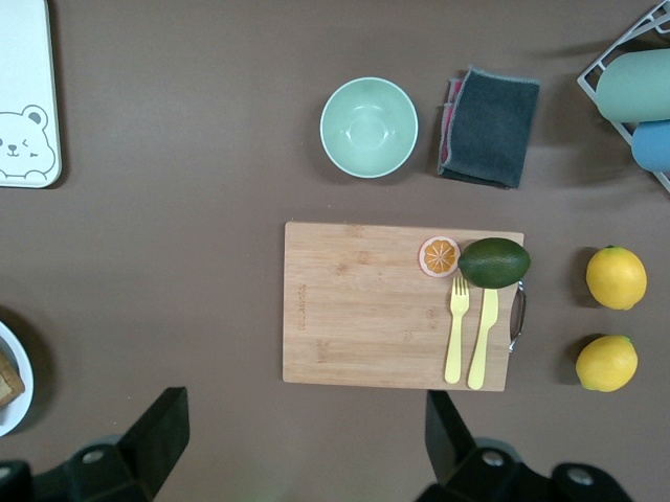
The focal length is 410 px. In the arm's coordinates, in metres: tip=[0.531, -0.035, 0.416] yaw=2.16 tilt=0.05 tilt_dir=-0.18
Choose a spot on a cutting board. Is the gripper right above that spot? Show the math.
Cutting board: pixel (403, 315)
Going straight down, the gripper lands at: (336, 252)
Gap right in the picture ≈ 0.095 m
Gap up in the picture ≈ -0.092 m
Picture right, in the arm's axes = (cos(yaw), sin(yaw)) = (cos(2.16), sin(2.16)) = (-0.556, 0.831)
Picture up, in the arm's axes = (-sin(yaw), cos(yaw)) = (-0.831, -0.556)
Move = gap right × picture right + gap up × picture up = 0.095 × (-0.556, 0.831) + (-0.092) × (-0.831, -0.556) = (0.024, 0.130) m
Target = tip + move = (0.531, -0.035) + (0.024, 0.130) = (0.555, 0.095) m
Length of the move = √(0.024² + 0.130²) = 0.132 m
Lined up (within 0.02 m)? 0.132 ≥ 0.02, so no
